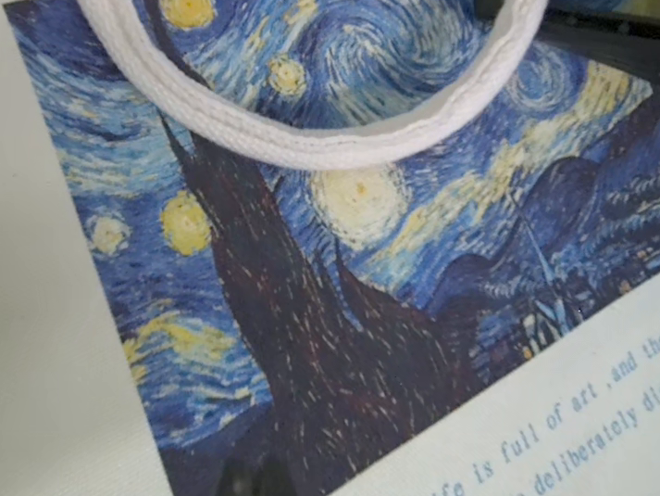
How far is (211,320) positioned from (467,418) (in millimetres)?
91

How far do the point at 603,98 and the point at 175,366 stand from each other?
0.570 ft

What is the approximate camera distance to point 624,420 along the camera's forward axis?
244mm

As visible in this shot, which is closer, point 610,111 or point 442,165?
point 442,165

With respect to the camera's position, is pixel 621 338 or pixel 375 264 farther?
pixel 621 338

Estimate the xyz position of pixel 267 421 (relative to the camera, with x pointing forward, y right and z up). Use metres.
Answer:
(0.196, -0.020, -0.047)

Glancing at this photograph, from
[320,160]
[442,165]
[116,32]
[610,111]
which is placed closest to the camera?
[116,32]

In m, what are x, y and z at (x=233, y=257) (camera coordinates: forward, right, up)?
(0.189, -0.030, -0.002)

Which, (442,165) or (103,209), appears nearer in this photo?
(103,209)

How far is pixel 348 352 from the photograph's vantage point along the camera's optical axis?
0.205 meters

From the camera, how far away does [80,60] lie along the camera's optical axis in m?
0.169

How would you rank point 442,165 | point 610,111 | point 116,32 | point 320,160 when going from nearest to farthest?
point 116,32 < point 320,160 < point 442,165 < point 610,111

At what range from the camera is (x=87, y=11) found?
0.542 feet

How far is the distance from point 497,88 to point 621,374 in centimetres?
10.8

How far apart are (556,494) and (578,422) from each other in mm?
23

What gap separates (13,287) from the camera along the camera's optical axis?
167 mm

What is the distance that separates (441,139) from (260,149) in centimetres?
5.8

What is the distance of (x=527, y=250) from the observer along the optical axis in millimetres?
227

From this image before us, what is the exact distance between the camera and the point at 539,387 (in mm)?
231

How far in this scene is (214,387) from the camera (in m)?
0.189

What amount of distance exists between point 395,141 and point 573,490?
0.422 ft

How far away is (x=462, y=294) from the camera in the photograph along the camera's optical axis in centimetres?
21.8

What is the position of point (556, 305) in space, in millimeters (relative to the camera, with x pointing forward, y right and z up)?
(232, 76, -16)
